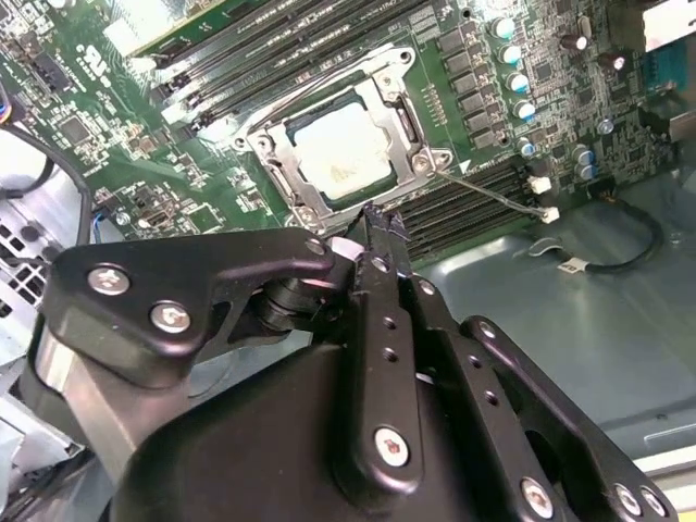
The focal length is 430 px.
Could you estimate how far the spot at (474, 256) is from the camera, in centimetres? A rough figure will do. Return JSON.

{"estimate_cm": 26}

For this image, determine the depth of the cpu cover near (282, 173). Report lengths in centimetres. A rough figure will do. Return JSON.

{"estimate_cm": 23}

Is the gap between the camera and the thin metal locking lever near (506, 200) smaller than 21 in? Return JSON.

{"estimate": true}

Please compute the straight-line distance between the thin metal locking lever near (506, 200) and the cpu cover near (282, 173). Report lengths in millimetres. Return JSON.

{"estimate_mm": 126}

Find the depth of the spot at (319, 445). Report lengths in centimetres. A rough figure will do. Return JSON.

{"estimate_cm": 7}

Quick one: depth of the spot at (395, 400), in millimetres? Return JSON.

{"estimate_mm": 71}

